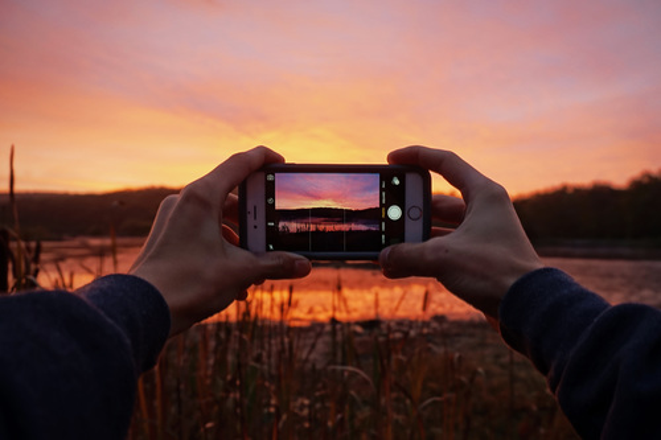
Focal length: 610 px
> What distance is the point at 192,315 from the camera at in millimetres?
372 mm.
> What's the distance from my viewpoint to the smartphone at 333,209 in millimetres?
456 mm.
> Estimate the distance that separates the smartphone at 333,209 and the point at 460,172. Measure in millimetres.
100 mm.
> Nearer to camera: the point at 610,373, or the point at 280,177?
The point at 610,373.
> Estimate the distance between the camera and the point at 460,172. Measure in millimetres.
410 mm.
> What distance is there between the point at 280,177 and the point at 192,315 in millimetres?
129 mm.
